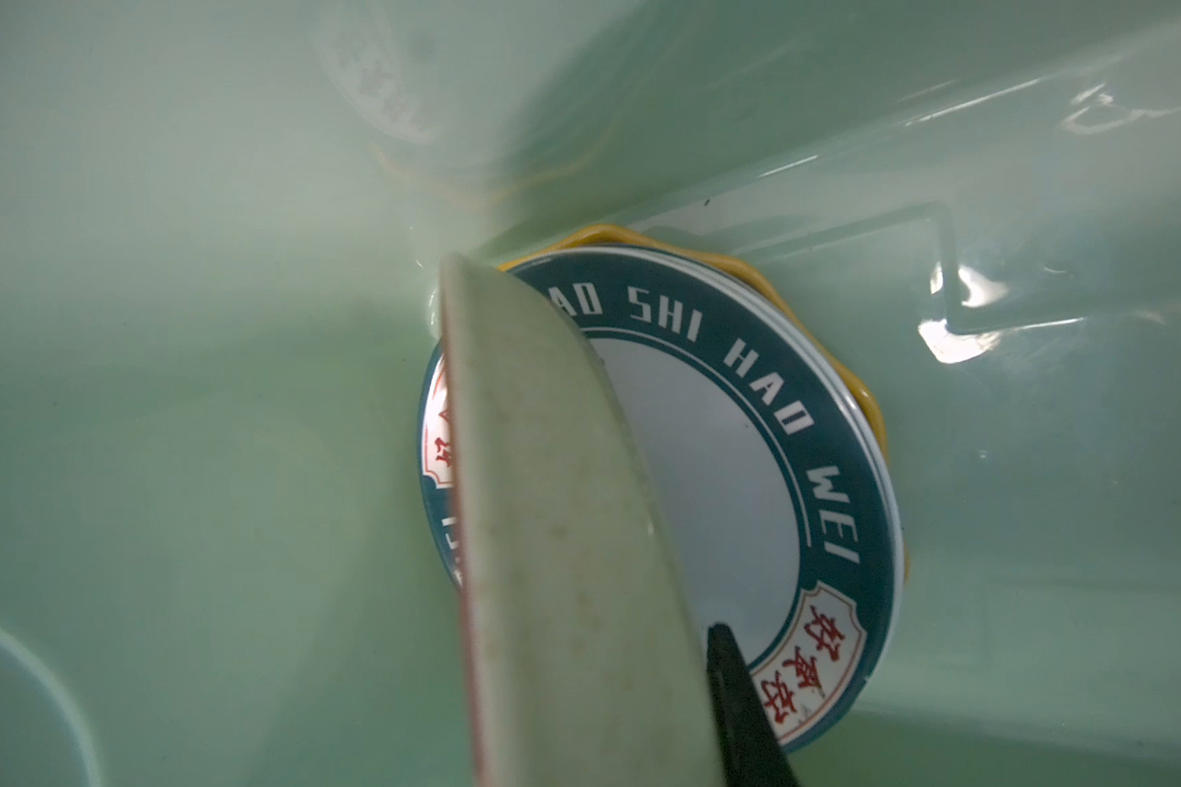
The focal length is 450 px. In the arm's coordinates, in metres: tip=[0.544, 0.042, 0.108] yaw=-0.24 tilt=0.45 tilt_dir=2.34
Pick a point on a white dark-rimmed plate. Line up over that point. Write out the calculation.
White dark-rimmed plate: at (711, 457)
Spot straight below the gripper: (713, 530)
Error right in the picture ≈ -0.001 m
Error up in the picture ≈ 0.024 m
Picture right, in the arm's axes = (cos(yaw), sin(yaw)) = (cos(-0.24), sin(-0.24)) = (0.971, -0.238)
Picture up, in the arm's axes = (-sin(yaw), cos(yaw)) = (0.238, 0.971)
Move = error right × picture right + error up × picture up = -0.001 × (0.971, -0.238) + 0.024 × (0.238, 0.971) = (0.005, 0.024) m
Target = tip + move = (0.544, 0.042) + (0.005, 0.024) = (0.549, 0.066) m
Distance to move = √(0.005² + 0.024²) = 0.025 m
Lined up before moving (within 0.02 m)? 0.025 ≥ 0.02, so no
